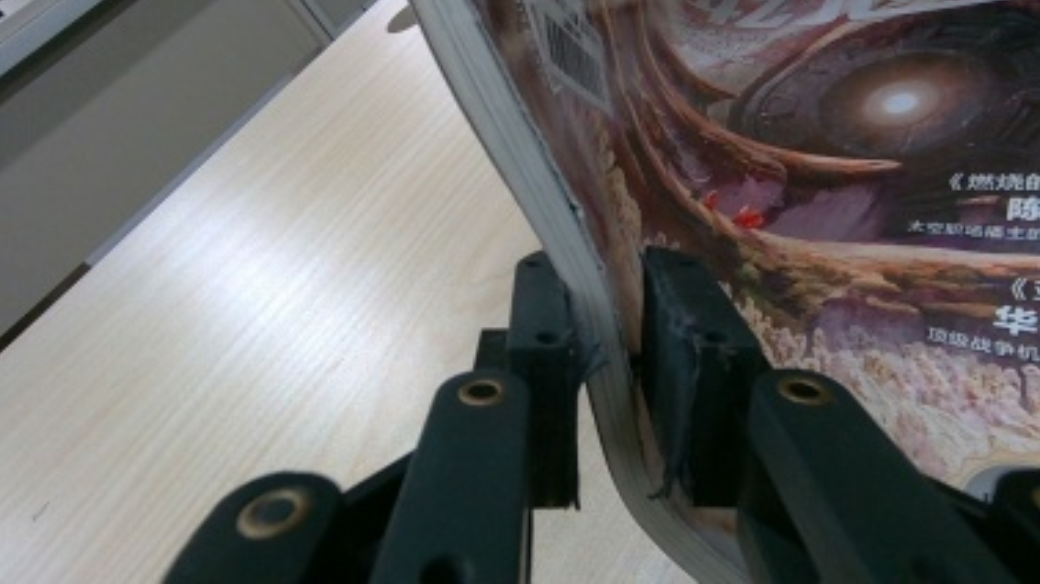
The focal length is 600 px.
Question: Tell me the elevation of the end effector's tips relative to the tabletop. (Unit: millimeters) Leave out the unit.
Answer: 63

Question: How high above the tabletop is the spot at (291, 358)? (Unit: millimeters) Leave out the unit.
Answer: 0

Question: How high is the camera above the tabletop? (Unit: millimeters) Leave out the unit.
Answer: 148

